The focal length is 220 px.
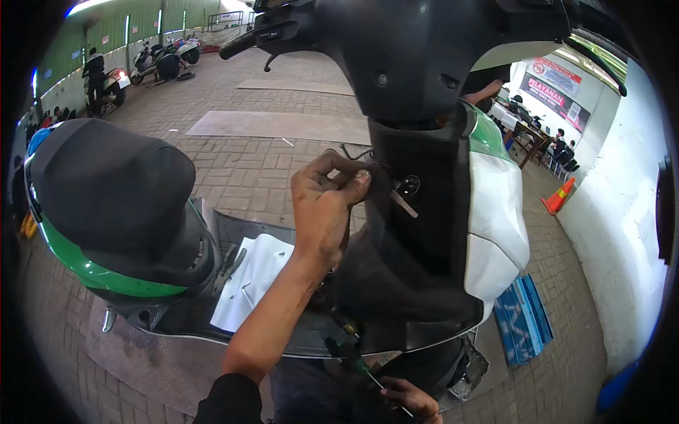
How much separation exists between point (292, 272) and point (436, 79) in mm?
257

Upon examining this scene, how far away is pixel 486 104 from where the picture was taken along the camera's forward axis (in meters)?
1.211

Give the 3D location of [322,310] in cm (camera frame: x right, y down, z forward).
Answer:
(-5.2, 28.2, 56.6)

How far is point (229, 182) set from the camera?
54.09 inches

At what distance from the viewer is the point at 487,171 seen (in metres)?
0.135

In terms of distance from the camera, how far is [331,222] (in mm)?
205

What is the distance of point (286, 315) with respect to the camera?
0.239 meters

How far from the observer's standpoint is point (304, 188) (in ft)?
0.734

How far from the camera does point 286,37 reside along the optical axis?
9.13 inches

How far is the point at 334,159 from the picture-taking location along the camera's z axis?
0.236 metres

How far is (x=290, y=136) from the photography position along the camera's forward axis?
193.4cm

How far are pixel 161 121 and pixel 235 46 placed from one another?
2568 mm

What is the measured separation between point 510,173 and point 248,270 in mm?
619

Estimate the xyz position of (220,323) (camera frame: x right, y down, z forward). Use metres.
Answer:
(-0.303, 0.287, 0.430)

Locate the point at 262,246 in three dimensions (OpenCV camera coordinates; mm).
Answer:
(-231, 108, 602)

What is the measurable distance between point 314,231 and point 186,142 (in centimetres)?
210.1
